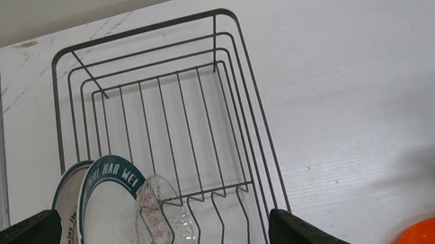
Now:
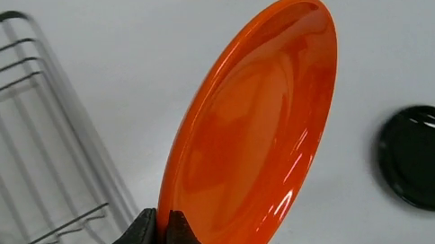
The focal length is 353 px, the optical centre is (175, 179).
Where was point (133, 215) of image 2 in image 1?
[271, 198]
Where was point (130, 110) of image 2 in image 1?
[291, 108]
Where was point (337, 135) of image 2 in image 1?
out of view
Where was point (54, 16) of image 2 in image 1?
[244, 17]
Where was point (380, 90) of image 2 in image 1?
out of view
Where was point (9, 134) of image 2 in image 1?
[186, 106]
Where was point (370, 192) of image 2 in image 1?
out of view
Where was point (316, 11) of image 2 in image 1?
out of view
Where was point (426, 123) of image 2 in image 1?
out of view
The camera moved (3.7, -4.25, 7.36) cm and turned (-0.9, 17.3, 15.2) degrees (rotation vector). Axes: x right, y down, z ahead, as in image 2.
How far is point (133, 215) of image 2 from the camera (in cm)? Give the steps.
In image 1: (271, 198)
Lens distortion: small
With the camera's turn undone = (271, 198) rotated by (0.9, -17.3, -15.2) degrees = (164, 181)
Parallax in y = 181 - 215 = -34 px
Pixels from centre = 181 - 179 = 2 px
Depth = (focal length · move down - pixels from centre · move ahead) / parallax = (353 · (-4.25) - 2 · 7.36) / (-34) = (-1500.25 - 14.72) / (-34) = -1514.97 / (-34) = 44.6 cm
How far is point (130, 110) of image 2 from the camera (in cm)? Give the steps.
In image 1: (291, 108)
Lens distortion: small
With the camera's turn undone = (291, 108) rotated by (0.9, -17.3, -15.2) degrees = (160, 92)
Parallax in x = 160 - 130 = 30 px
Pixels from centre = 160 - 175 = -15 px
Depth = (focal length · move right - pixels from centre · move ahead) / parallax = (353 · 3.7 - (-15) · 7.36) / 30 = (1306.1 - (-110.4)) / 30 = 1416.5 / 30 = 47.2 cm
